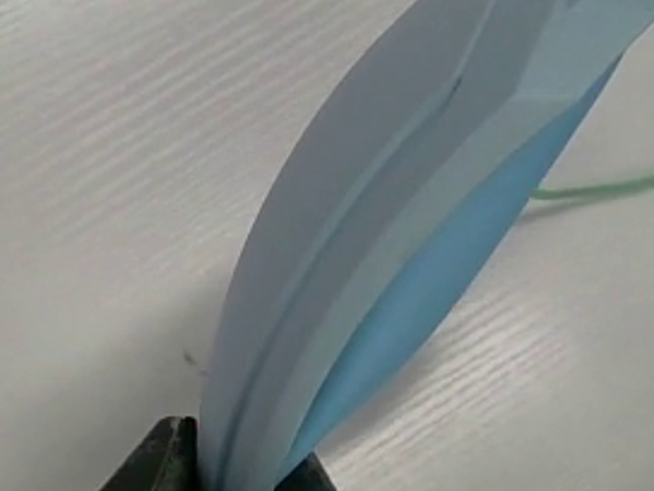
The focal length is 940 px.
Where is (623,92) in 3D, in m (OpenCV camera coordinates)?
(0.106, -0.054, 0.352)

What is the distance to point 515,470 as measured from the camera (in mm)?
342

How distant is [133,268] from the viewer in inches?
11.54

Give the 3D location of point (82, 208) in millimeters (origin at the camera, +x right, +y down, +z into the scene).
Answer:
(-75, -11, 288)

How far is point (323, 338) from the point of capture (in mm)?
101

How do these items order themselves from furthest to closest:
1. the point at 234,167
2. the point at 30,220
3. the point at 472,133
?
the point at 234,167, the point at 30,220, the point at 472,133

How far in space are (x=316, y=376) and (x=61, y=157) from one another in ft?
0.666

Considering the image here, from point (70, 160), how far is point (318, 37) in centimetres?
8.9

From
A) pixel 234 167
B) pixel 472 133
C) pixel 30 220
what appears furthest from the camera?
pixel 234 167

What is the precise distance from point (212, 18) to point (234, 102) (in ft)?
0.087

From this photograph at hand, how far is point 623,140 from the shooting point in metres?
0.353

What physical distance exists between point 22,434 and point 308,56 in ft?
0.494

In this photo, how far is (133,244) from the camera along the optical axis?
11.54 inches

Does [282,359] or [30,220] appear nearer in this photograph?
[282,359]

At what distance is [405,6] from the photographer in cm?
32.2

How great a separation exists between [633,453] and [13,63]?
0.261 metres

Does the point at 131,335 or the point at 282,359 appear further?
the point at 131,335

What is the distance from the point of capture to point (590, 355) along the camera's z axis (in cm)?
35.1

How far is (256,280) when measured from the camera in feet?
0.368

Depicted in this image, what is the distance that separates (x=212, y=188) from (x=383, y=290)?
0.205 meters

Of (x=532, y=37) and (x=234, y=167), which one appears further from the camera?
(x=234, y=167)

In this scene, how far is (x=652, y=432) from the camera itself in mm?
362

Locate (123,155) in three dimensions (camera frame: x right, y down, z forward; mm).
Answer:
(-63, -28, 292)
